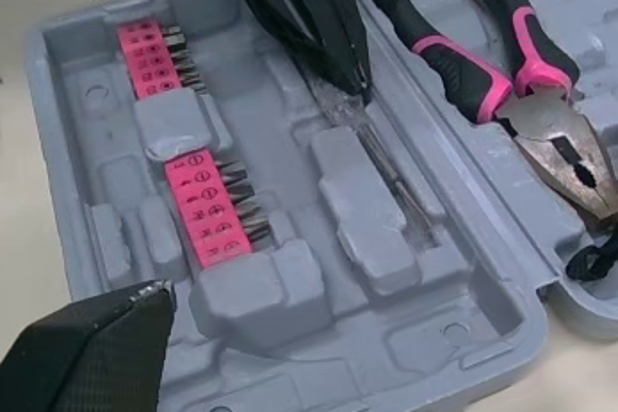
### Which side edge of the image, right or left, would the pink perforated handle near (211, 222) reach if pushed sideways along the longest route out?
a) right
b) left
a) right

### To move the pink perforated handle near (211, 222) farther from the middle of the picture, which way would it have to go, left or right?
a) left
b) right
a) left

